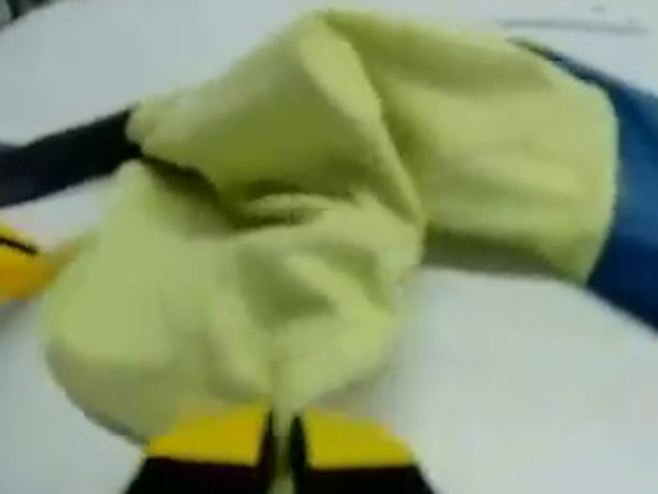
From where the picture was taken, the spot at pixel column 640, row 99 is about 22.1 centimeters away.
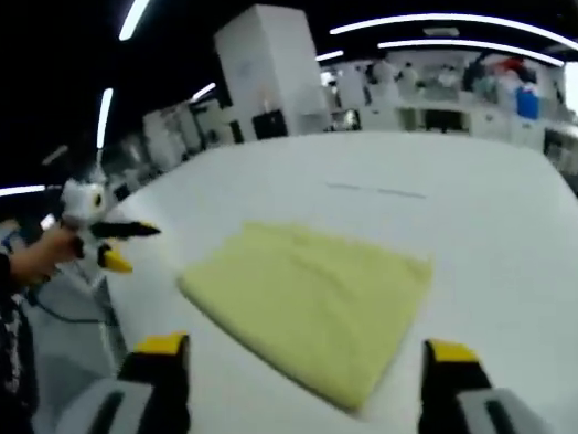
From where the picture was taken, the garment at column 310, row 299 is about 28.5 centimeters away.
